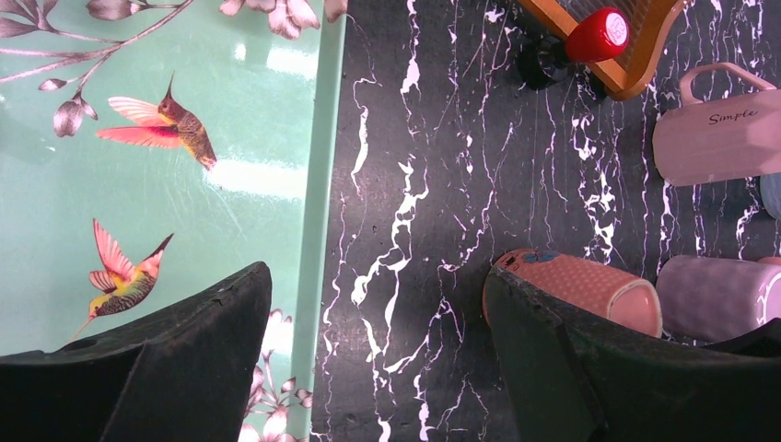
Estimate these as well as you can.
Looking at the handle at x=719, y=66 and the green tray at x=239, y=206, the one closer to the robot's fingers is the green tray.
